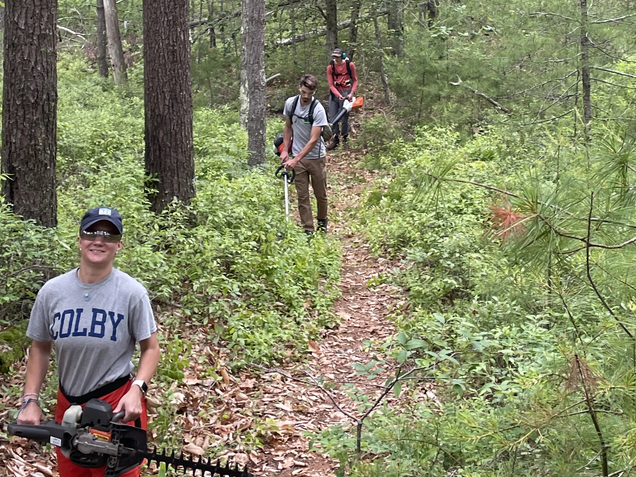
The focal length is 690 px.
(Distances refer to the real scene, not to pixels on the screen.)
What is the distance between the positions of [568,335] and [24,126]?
211 inches

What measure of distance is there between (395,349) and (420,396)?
1.91ft

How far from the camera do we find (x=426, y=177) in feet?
10.2

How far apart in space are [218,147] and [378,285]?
4.97m

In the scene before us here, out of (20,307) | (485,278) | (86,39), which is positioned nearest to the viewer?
(20,307)

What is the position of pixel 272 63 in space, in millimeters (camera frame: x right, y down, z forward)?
(-1471, -5736, 22676)

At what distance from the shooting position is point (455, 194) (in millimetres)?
10631

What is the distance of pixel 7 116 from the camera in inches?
267

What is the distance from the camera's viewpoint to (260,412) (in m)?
6.37

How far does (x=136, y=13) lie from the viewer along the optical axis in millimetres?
24558

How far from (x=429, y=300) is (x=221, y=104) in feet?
45.0

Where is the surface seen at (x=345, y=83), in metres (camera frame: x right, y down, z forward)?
(0.63, -3.51, 15.56)

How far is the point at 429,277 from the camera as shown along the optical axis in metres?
8.80

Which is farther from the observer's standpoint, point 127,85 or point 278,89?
point 278,89

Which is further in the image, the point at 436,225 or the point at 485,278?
the point at 436,225

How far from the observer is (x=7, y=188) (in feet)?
22.4

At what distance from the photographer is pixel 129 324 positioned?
3774 mm

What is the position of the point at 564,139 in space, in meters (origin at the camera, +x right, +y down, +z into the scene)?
(3.34, -1.34, 9.15)

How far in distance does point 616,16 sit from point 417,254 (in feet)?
22.4

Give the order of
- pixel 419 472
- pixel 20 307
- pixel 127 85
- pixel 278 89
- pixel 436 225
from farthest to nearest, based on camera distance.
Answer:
pixel 278 89, pixel 127 85, pixel 436 225, pixel 20 307, pixel 419 472

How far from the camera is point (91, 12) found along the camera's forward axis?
1280 inches

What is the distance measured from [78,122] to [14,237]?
7.03m

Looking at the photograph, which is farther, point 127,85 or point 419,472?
point 127,85
